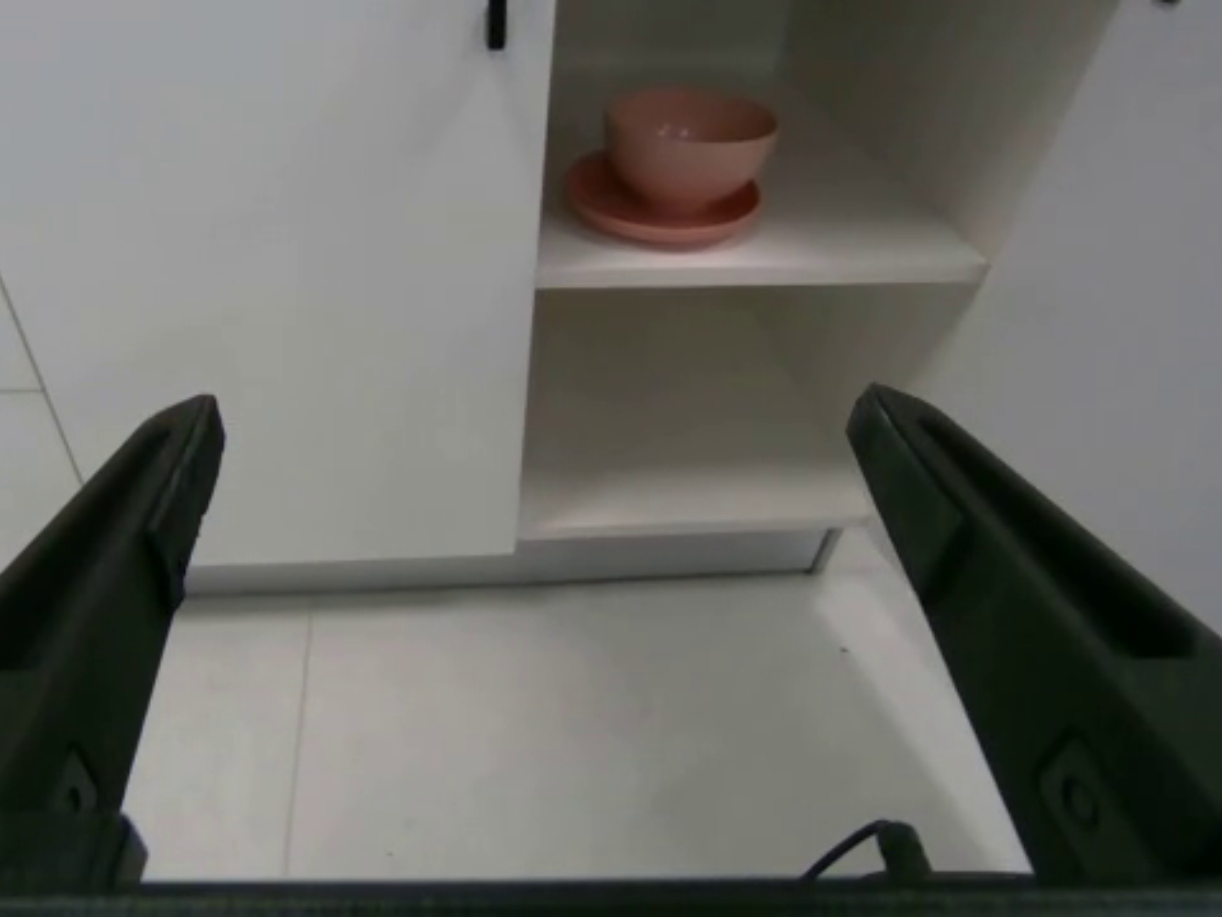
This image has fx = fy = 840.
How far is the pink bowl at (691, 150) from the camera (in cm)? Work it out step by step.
Physical size ≈ 12.6 cm
Endpoints: (609, 150), (772, 150)
Size in the image = 772 - 609 = 163 px
Distance from the camera = focal length · physical size / size in the image = 840 · 12.6 / 163 = 64.9 cm
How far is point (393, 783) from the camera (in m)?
0.744
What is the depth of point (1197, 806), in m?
0.069
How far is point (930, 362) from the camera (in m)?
0.735
